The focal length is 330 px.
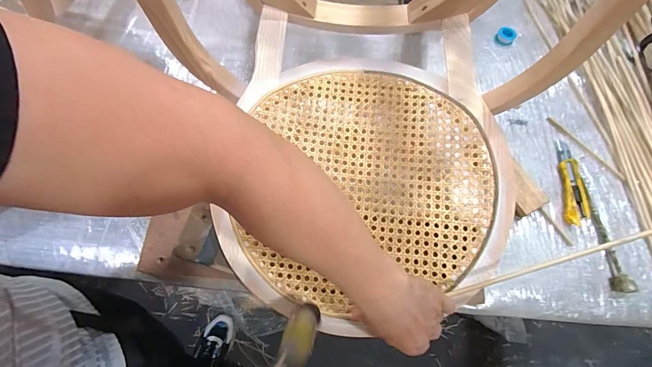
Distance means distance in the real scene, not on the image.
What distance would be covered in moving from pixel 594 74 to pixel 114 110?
89.3 cm

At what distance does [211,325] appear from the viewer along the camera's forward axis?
3.743ft

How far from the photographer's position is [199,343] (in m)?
1.117

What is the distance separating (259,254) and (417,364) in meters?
0.992

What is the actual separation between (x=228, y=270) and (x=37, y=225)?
33.8 cm

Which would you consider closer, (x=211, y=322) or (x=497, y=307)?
(x=497, y=307)

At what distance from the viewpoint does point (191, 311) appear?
3.895 ft

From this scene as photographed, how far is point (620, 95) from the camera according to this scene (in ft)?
2.295

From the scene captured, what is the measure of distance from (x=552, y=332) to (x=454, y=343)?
34.7cm

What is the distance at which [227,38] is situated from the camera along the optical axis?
735 millimetres

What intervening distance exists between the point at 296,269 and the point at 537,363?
1.197m

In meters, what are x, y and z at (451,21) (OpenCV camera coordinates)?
(0.222, -0.288, 0.584)

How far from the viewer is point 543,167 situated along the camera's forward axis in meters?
0.635

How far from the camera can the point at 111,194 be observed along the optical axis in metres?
0.187

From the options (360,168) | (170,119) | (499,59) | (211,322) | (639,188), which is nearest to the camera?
(170,119)

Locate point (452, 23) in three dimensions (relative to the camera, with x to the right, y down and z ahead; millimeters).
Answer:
(224, -284, 585)

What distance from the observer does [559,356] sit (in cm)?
120.4

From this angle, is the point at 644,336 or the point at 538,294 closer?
the point at 538,294

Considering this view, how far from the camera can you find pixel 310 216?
10.05 inches

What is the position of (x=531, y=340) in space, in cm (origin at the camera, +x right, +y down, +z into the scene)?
(74.7, 57.1, 119.8)

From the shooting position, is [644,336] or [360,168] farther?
[644,336]

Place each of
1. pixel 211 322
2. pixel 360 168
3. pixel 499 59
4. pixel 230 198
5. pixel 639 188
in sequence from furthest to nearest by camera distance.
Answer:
pixel 211 322, pixel 499 59, pixel 639 188, pixel 360 168, pixel 230 198

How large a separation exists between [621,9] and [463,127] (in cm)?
21.7
